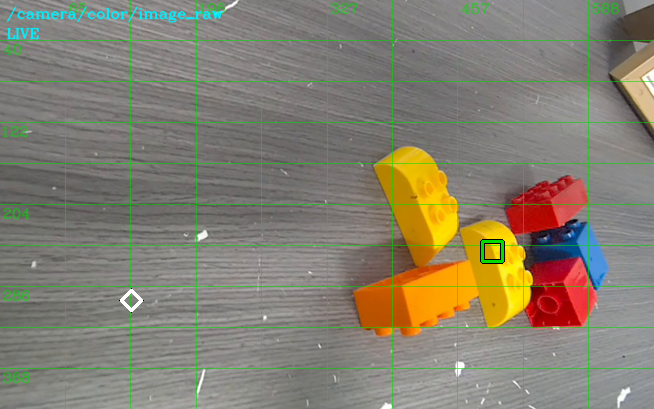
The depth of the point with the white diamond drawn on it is 17.6 cm.
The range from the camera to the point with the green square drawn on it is 34.3 cm.
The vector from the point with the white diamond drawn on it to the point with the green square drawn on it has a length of 24.2 cm.
